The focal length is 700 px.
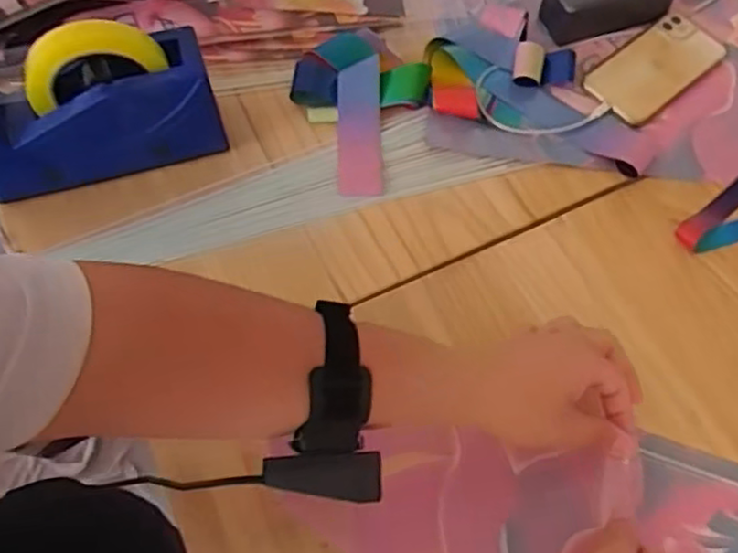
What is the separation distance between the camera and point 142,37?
548 millimetres

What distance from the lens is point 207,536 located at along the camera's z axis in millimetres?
473

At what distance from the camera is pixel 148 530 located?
570mm

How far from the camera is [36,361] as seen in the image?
0.340 metres

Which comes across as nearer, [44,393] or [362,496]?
[44,393]

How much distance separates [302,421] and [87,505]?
0.836ft

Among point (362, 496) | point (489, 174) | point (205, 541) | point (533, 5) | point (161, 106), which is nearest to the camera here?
point (362, 496)

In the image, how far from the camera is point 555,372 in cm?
43.9

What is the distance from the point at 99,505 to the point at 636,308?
1.504 feet

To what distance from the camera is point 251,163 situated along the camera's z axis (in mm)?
636

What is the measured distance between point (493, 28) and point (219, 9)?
0.276 m

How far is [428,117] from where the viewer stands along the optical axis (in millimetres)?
656

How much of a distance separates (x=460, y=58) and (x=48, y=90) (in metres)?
0.375

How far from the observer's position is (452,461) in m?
0.516

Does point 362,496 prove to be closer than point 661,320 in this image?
Yes

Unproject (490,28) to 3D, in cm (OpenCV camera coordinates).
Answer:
(12.3, -25.1, 70.5)

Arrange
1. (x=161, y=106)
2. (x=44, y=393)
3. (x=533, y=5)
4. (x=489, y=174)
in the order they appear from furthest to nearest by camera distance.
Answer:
(x=533, y=5) → (x=489, y=174) → (x=161, y=106) → (x=44, y=393)

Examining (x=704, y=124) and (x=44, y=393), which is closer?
(x=44, y=393)

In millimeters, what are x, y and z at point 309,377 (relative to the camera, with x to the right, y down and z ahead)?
(-33, 57, 397)

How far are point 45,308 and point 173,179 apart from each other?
0.316 metres

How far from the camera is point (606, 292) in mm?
585

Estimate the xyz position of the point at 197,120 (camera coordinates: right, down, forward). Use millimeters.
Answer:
(-144, -132, 594)

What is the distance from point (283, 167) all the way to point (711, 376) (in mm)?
397
